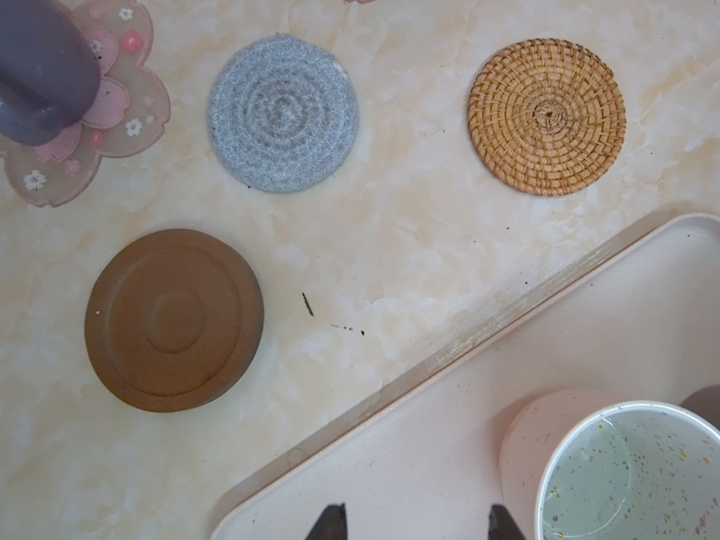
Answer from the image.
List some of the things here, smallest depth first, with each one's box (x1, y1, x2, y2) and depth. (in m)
brown wooden coaster: [85, 229, 264, 412], 0.258 m
woven rattan coaster: [468, 39, 626, 196], 0.277 m
gray felt coaster: [208, 34, 358, 192], 0.278 m

